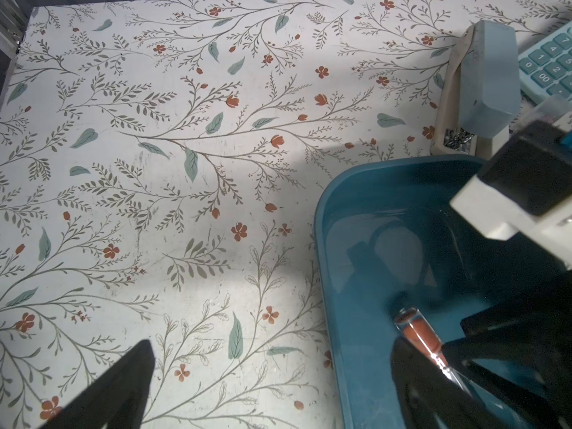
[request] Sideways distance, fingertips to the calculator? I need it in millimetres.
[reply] right by 318 millimeters
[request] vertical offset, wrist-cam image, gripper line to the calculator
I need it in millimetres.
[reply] up by 106 millimeters
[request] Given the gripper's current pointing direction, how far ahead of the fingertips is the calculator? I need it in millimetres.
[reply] 256 millimeters
